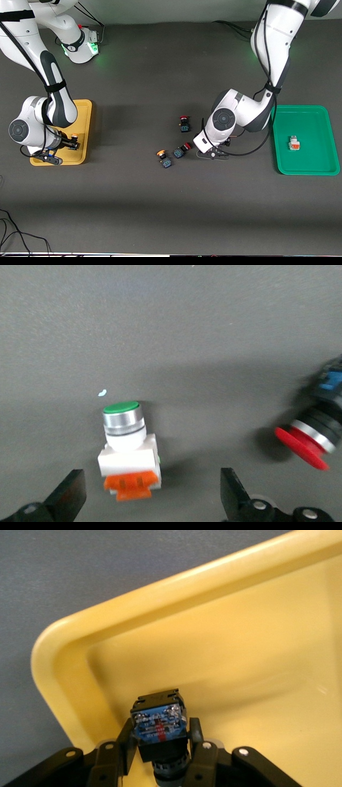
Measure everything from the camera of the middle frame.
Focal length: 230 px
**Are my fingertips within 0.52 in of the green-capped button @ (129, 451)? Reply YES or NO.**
NO

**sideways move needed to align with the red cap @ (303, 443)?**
Right by 100 mm

